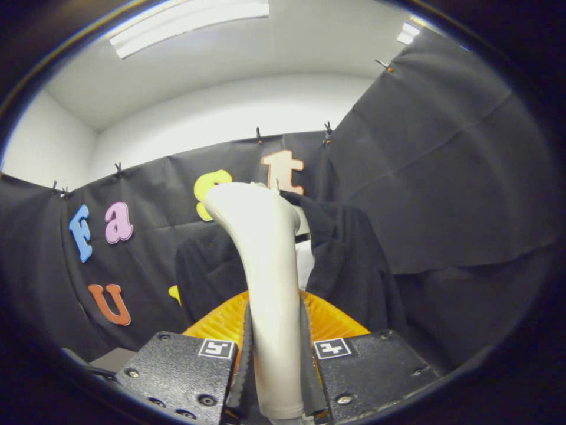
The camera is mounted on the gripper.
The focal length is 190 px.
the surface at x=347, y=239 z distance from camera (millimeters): 328
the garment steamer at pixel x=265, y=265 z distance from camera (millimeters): 112
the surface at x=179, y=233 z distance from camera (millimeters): 748
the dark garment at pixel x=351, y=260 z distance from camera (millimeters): 314
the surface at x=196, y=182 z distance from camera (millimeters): 819
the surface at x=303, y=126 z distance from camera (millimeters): 1075
